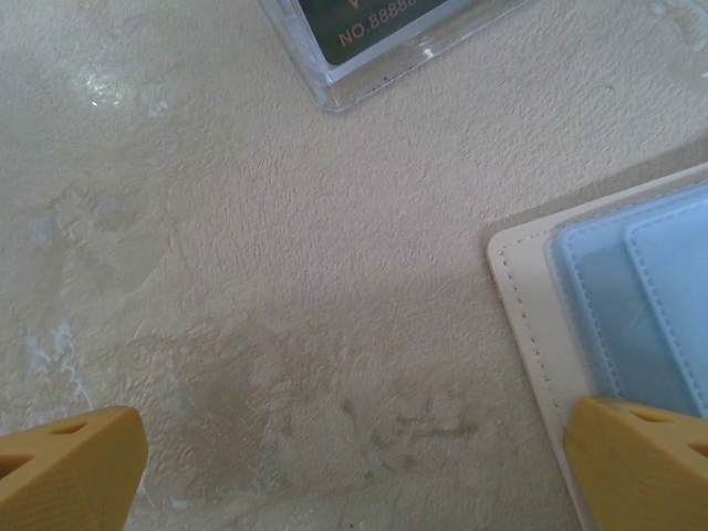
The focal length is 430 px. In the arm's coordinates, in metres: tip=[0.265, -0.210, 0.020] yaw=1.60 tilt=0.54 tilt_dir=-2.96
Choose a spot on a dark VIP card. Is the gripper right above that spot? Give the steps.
Dark VIP card: at (347, 27)
Going straight down, the gripper lands at: (355, 411)
Offset right in the picture ≈ 0.000 m
Offset up in the picture ≈ 0.083 m
Picture right, in the arm's axes = (cos(yaw), sin(yaw)) = (cos(1.60), sin(1.60)) = (-0.029, 1.000)
Picture up, in the arm's axes = (-sin(yaw), cos(yaw)) = (-1.000, -0.029)
Move = offset right × picture right + offset up × picture up = 0.000 × (-0.029, 1.000) + 0.083 × (-1.000, -0.029) = (-0.083, -0.002) m
Target = tip + move = (0.265, -0.210) + (-0.083, -0.002) = (0.182, -0.212) m
Distance to move = √((-0.083)² + (-0.002)²) = 0.083 m
Lined up (within 0.02 m)? 0.083 ≥ 0.02, so no
